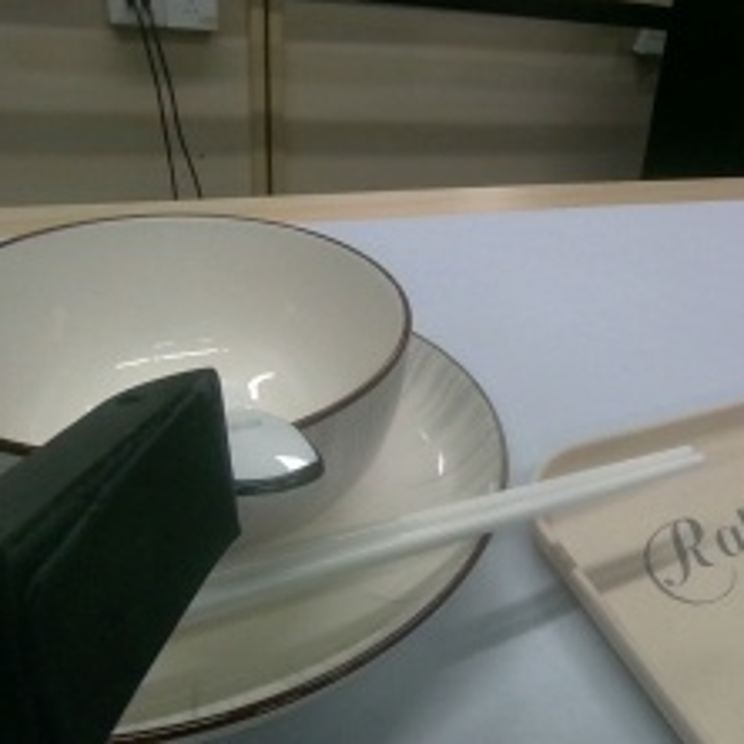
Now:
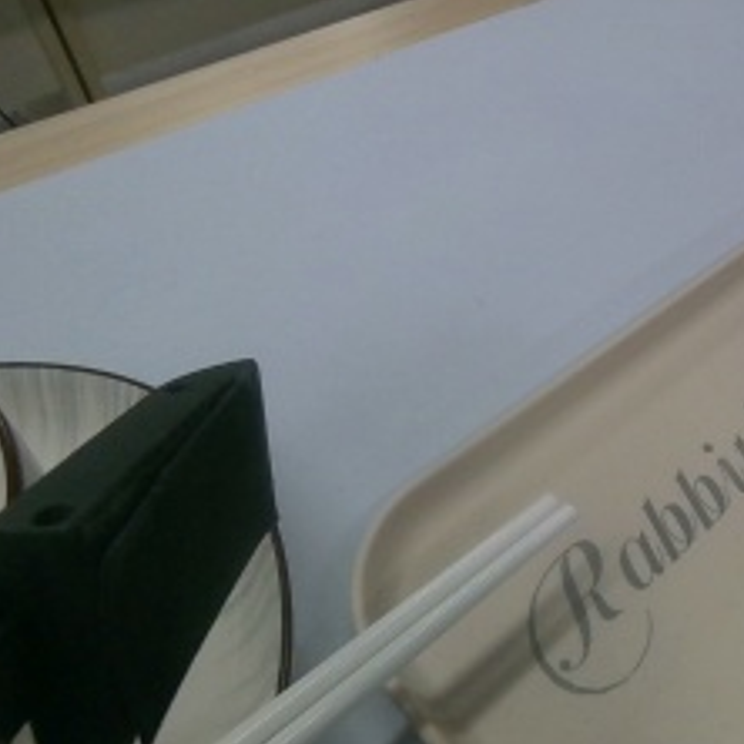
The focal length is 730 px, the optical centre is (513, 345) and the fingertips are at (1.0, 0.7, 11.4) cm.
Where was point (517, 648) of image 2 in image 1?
[635, 563]
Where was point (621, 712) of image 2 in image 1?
[708, 617]
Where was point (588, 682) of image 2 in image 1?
[684, 595]
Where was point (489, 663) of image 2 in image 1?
[615, 565]
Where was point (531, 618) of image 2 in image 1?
[646, 550]
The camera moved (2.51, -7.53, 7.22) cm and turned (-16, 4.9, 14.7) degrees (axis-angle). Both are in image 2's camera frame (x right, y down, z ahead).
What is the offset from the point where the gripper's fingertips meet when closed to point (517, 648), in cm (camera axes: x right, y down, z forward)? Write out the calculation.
Match in image 1: (635, 563)
Lens distortion: small
Without the rotation = (635, 563) rotated by (16, -4.9, -14.7) degrees = (592, 326)
Parallax in y = 326 − 648 = -322 px
Pixels from centre = 326 − 345 = -19 px
Depth = (focal length × move down − pixels from centre × move ahead) / parallax = (730 × (-7.53) − (-19) × 7.22) / (-322) = (-5496.9 − (-137.18)) / (-322) = -5359.72 / (-322) = 16.6 cm
Right of the camera = (x − centre x) × depth / focal length = (517 − 513) × 16.6 / 730 = 0.1 cm
Down from the camera = (y − centre y) × depth / focal length = (648 − 345) × 16.6 / 730 = 6.9 cm
From the fingertips = (right, down, depth) − fingertips = (0.1, 6.9, 16.6) − (1.0, 0.7, 11.4) = (-0.9, 6.2, 5.2) cm
Between the fingers? no
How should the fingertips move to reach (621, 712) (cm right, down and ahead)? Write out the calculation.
Match in image 1: (708, 617)
Lens distortion: small
Without the rotation = (708, 617) rotated by (16, -4.9, -14.7) degrees = (667, 355)
Parallax in y = 355 − 712 = -357 px
Pixels from centre = 355 − 345 = 10 px
Depth = (focal length × move down − pixels from centre × move ahead) / parallax = (730 × (-7.53) − 10 × 7.22) / (-357) = (-5496.9 − 72.2) / (-357) = -5569.1 / (-357) = 15.6 cm
Right of the camera = (x − centre x) × depth / focal length = (621 − 513) × 15.6 / 730 = 2.3 cm
Down from the camera = (y − centre y) × depth / focal length = (712 − 345) × 15.6 / 730 = 7.8 cm
From the fingertips = (right, down, depth) − fingertips = (2.3, 7.8, 15.6) − (1.0, 0.7, 11.4) = (1.3, 7.1, 4.2) cm
Between the fingers? no
